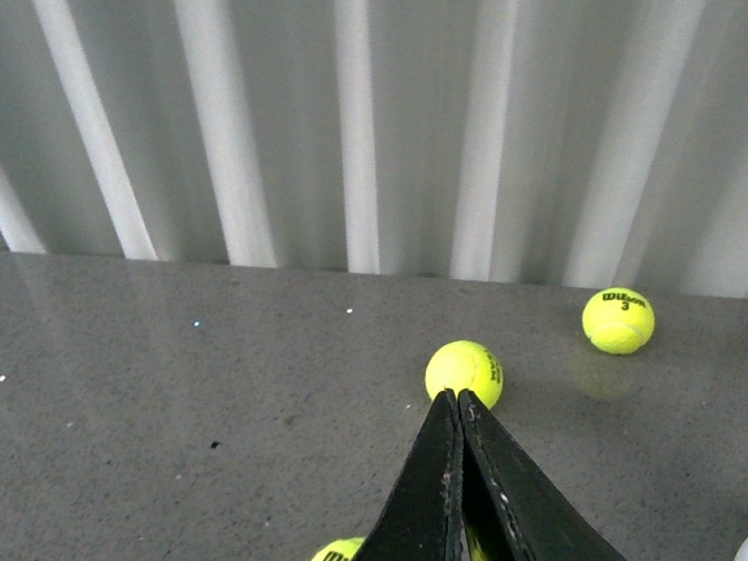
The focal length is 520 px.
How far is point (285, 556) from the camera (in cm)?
35.1
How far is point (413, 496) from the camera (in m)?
0.070
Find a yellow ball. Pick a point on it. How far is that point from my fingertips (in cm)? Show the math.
Where the fingertips would meet: pixel (443, 410), depth ~ 10.2 cm
Yellow ball: pixel (620, 318), depth ~ 50.6 cm
Ahead = object depth - fingertip depth = 50.6 - 10.2 = 40.4 cm
Right of the fingertips ~ 20.8 cm
Down from the fingertips ~ -0.4 cm
Distance = sqrt(ahead**2 + right**2 + down**2) = sqrt(40.4**2 + 20.8**2 + (-0.4)**2) = 45.4 cm
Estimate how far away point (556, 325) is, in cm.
58.3
